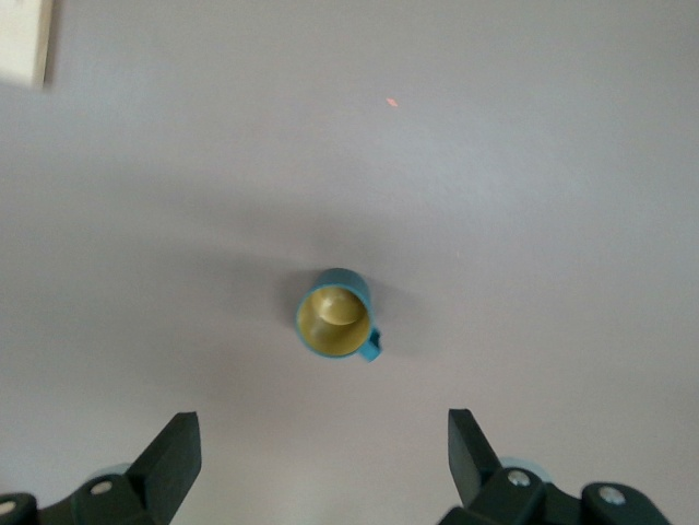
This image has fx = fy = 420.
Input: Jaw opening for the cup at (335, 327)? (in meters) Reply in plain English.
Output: The width of the cup at (335, 327) is 0.090 meters.
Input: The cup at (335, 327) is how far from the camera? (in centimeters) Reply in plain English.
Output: The cup at (335, 327) appears at a camera distance of 52.7 centimeters.
